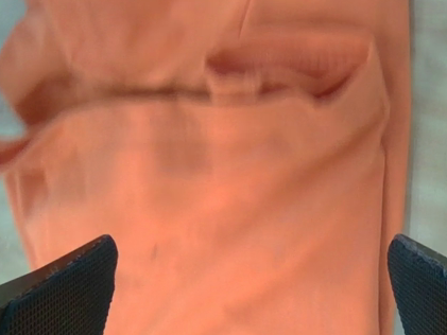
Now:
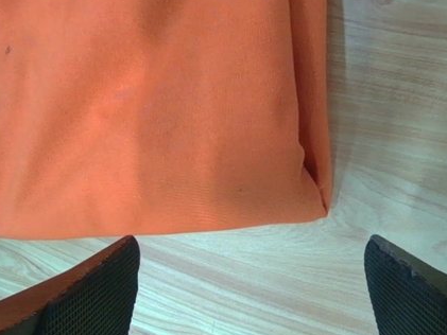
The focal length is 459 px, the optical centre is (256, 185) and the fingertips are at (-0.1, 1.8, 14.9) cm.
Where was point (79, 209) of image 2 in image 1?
out of view
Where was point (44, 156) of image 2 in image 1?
[169, 329]
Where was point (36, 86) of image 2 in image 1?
[175, 278]
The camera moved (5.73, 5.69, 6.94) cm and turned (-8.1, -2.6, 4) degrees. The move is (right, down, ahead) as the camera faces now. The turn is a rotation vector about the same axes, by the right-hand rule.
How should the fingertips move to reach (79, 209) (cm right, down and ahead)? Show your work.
Same point in image 1: out of view, so can't triangulate
Depth by eye ≈ 19.6 cm
Right of the camera = (x − centre x) × depth / focal length = (79 − 256) × 19.6 / 459 = -7.6 cm
Down from the camera = (y − centre y) × depth / focal length = (209 − 185) × 19.6 / 459 = 1.0 cm
Offset = (right, down, depth) − fingertips = (-7.6, 1.0, 19.6) − (-0.1, 1.8, 14.9) = (-7.5, -0.8, 4.7) cm
Is that point where the fingertips would close? no
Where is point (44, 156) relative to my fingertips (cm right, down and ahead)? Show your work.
Same point in image 1: (169, 329)
Lens distortion: small
With the camera's turn undone = (169, 329) rotated by (8.1, 2.6, -4) degrees = (201, 264)
Shift in x = 201 − 44 = 157 px
Pixels from centre = 201 − 256 = -55 px
Depth = (focal length × move right − pixels from centre × move ahead) / shift = (459 × 5.73 − (-55) × 6.94) / 157 = (2630.07 − (-381.7)) / 157 = 3011.77 / 157 = 19.2 cm
Right of the camera = (x − centre x) × depth / focal length = (44 − 256) × 19.2 / 459 = -8.9 cm
Down from the camera = (y − centre y) × depth / focal length = (156 − 185) × 19.2 / 459 = -1.2 cm
Offset = (right, down, depth) − fingertips = (-8.9, -1.2, 19.2) − (-0.1, 1.8, 14.9) = (-8.8, -3.0, 4.3) cm
Is that point where the fingertips would close? no
